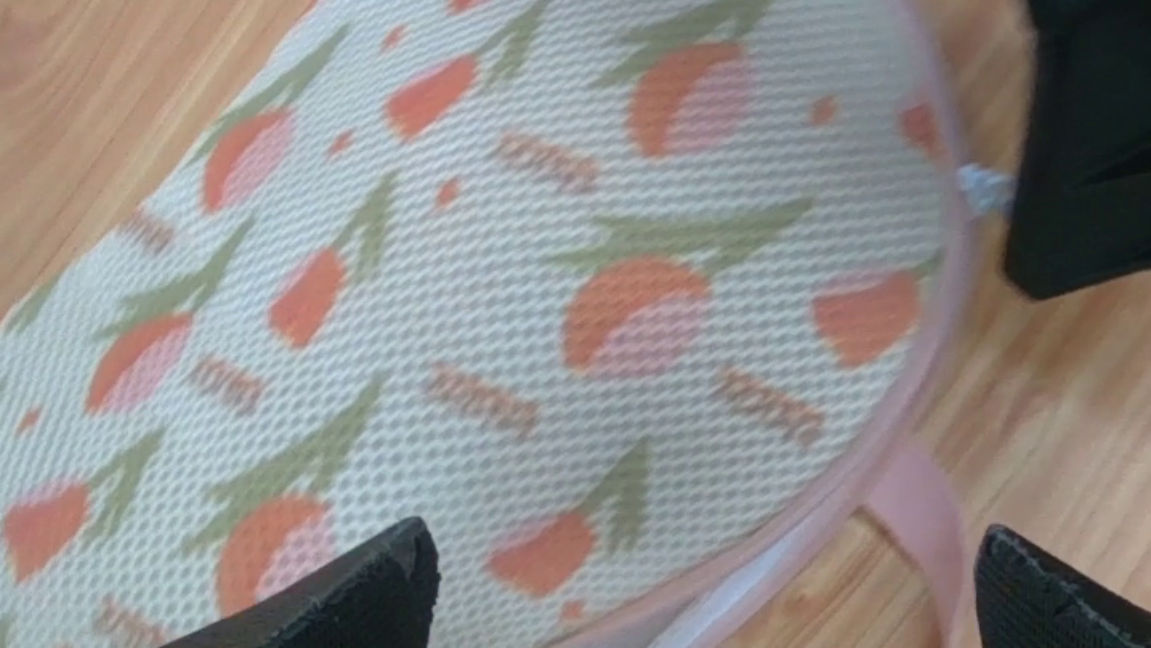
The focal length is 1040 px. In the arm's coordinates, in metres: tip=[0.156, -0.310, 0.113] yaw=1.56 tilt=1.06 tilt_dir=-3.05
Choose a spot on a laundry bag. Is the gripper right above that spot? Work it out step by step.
Laundry bag: at (525, 291)
Spot straight below the gripper: (755, 571)
Gap right in the image: about -0.043 m
Gap up in the image: about 0.053 m
Image right, in the arm's axes = (cos(yaw), sin(yaw)) = (cos(1.56), sin(1.56)) = (0.011, 1.000)
Image up, in the arm's axes = (-sin(yaw), cos(yaw)) = (-1.000, 0.011)
Move = gap right * image right + gap up * image up = -0.043 * (0.011, 1.000) + 0.053 * (-1.000, 0.011) = (-0.053, -0.042) m
Goal = tip + move = (0.156, -0.310) + (-0.053, -0.042) = (0.103, -0.352) m
Distance to move = sqrt((-0.053)^2 + (-0.042)^2) = 0.068 m
Lined up (within 0.02 m)? 0.068 >= 0.02, so no
